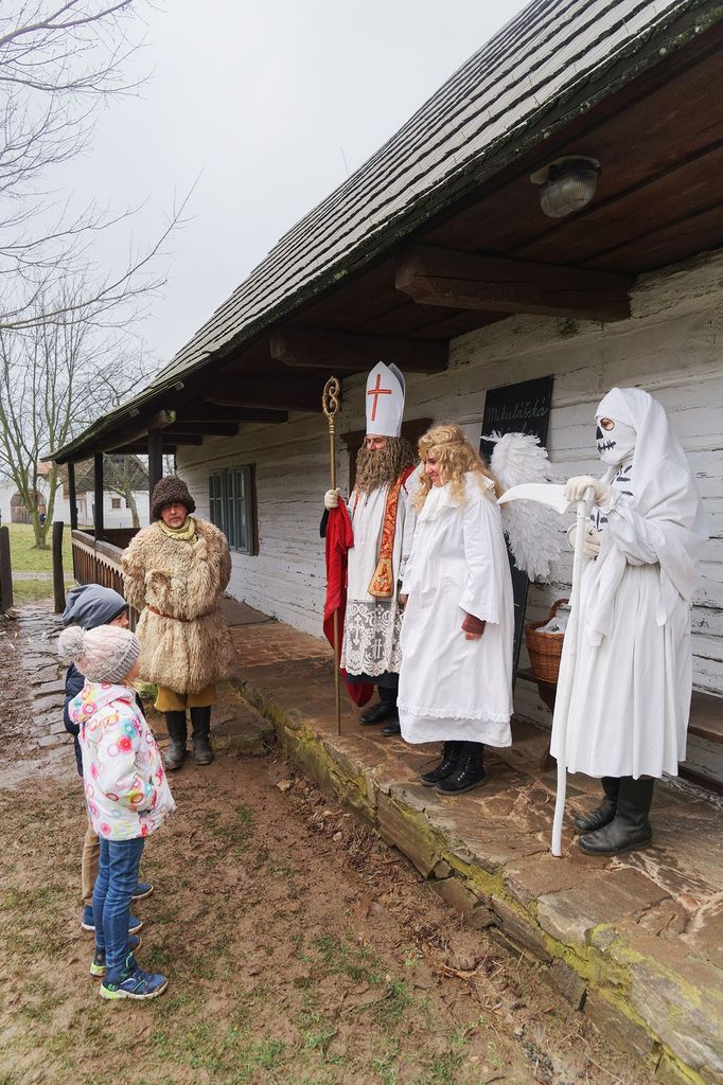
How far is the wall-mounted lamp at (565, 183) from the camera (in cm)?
219.3
